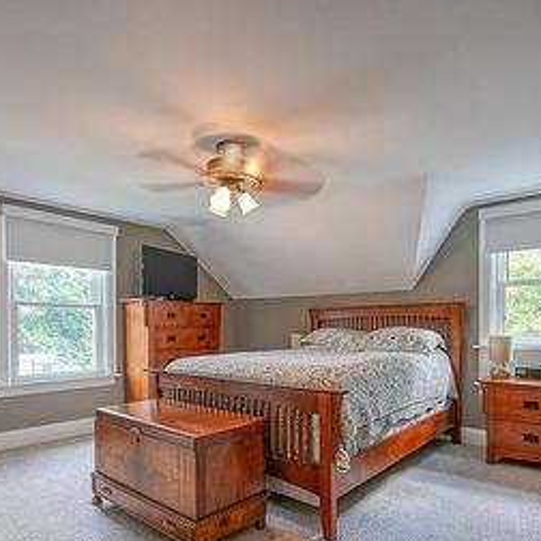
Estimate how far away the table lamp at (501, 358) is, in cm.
352.9
